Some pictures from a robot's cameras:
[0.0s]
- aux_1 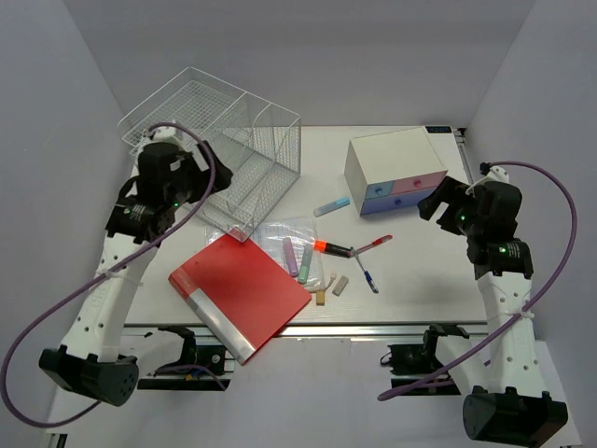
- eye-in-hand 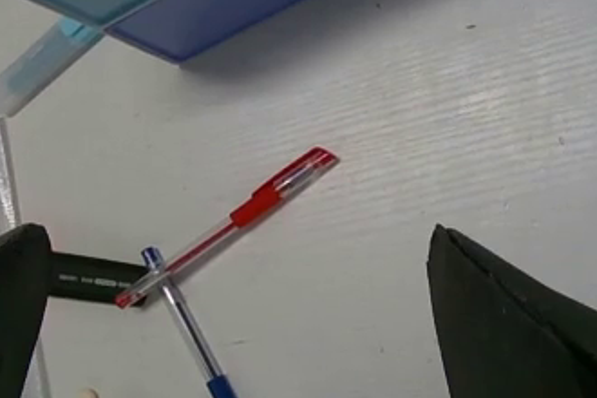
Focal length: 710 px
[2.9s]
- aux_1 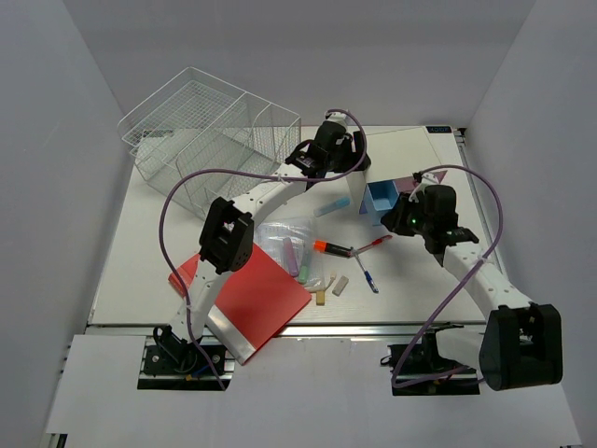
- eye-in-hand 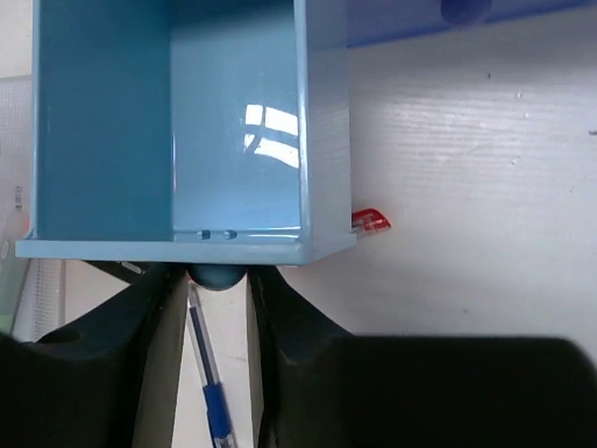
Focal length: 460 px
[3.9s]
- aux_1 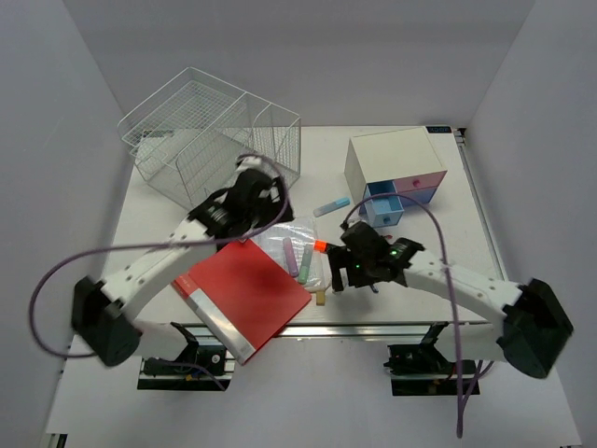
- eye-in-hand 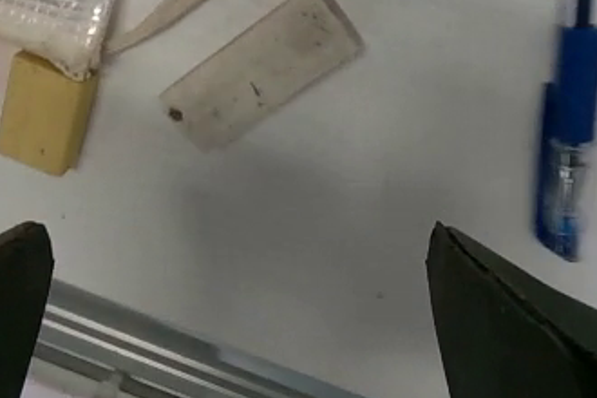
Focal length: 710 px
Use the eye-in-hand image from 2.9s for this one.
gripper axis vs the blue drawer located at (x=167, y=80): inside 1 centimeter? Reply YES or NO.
NO
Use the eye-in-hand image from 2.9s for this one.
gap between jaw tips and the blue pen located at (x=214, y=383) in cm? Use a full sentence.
The gap from the gripper tips to the blue pen located at (x=214, y=383) is around 15.1 centimeters.
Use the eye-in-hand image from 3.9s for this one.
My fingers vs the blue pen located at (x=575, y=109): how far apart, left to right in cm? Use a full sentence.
The left/right displacement of the blue pen located at (x=575, y=109) relative to the tool tip is 8.3 centimeters to the right.
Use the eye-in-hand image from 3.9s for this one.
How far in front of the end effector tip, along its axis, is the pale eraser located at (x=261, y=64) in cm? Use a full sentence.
The pale eraser located at (x=261, y=64) lies ahead of the gripper tips, along the gripper axis, by 5.9 centimeters.
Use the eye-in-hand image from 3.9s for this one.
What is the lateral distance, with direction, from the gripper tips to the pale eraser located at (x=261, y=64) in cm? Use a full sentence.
The left/right gap between the gripper fingers and the pale eraser located at (x=261, y=64) measures 0.4 centimeters to the right.
